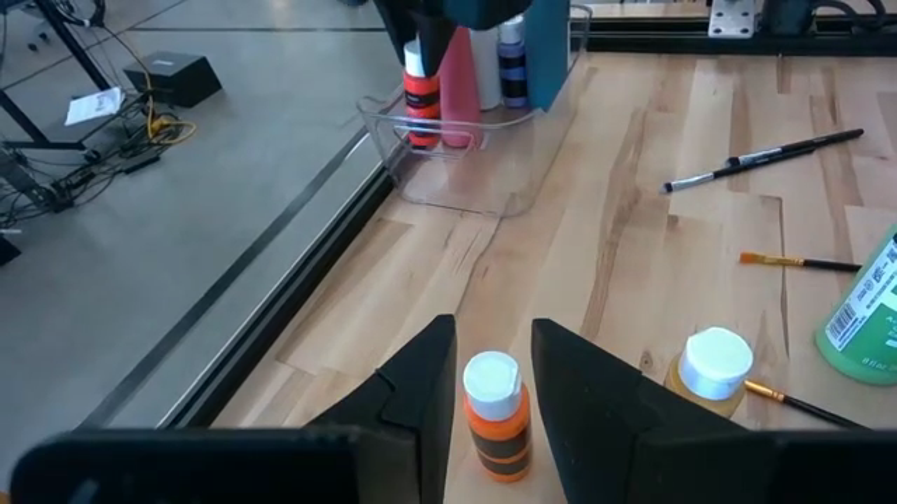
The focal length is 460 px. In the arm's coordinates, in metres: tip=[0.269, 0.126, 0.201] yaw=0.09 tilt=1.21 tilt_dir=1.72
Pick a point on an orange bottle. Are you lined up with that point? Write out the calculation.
Orange bottle: at (494, 419)
Where the gripper would land if lowered straight down: below the picture
Gap right in the picture ≈ -0.010 m
Gap up in the picture ≈ 0.044 m
Picture right, in the arm's axes = (cos(yaw), sin(yaw)) = (cos(0.09), sin(0.09)) = (0.996, 0.090)
Picture up, in the arm's axes = (-sin(yaw), cos(yaw)) = (-0.090, 0.996)
Move = gap right × picture right + gap up × picture up = -0.010 × (0.996, 0.090) + 0.044 × (-0.090, 0.996) = (-0.014, 0.043) m
New position = tip + move = (0.269, 0.126) + (-0.014, 0.043) = (0.255, 0.169) m
Length of the move = √((-0.014)² + 0.043²) = 0.045 m
Lined up (within 0.02 m)? 0.045 ≥ 0.02, so no
